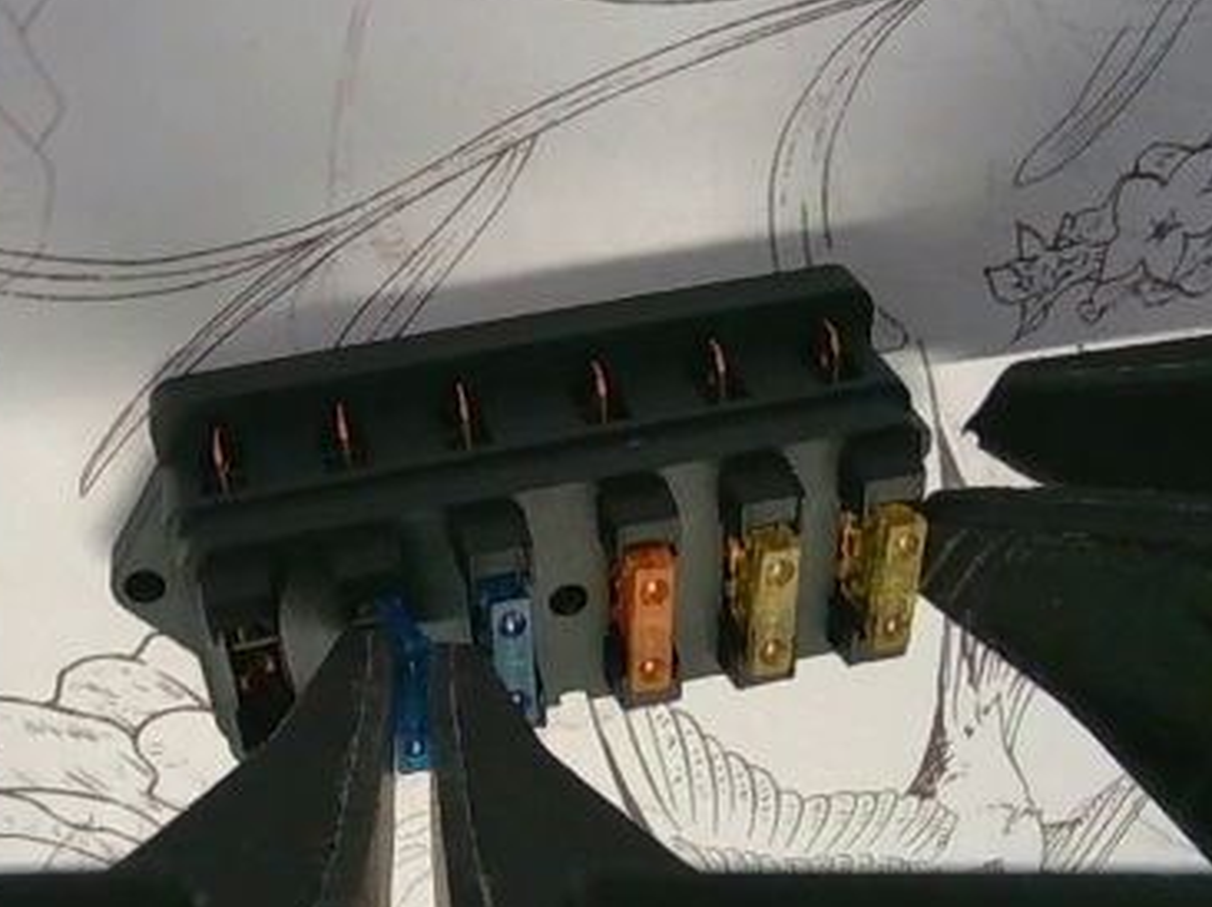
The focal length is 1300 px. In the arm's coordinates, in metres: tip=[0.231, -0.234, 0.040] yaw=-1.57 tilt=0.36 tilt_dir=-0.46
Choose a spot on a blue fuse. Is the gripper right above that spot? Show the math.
Blue fuse: pixel (498, 610)
Where the gripper would land: (364, 612)
Gap right in the image: about 0.015 m
Gap up in the image: about 0.001 m
Image right, in the arm's axes = (cos(yaw), sin(yaw)) = (cos(-1.57), sin(-1.57)) = (0.001, -1.000)
Image up, in the arm's axes = (-sin(yaw), cos(yaw)) = (1.000, 0.001)
Move = gap right * image right + gap up * image up = 0.015 * (0.001, -1.000) + 0.001 * (1.000, 0.001) = (0.001, -0.015) m
Goal = tip + move = (0.231, -0.234) + (0.001, -0.015) = (0.232, -0.249) m
Length of the move = sqrt(0.001^2 + (-0.015)^2) = 0.015 m
Lined up (within 0.02 m)? 0.015 < 0.02, so yes
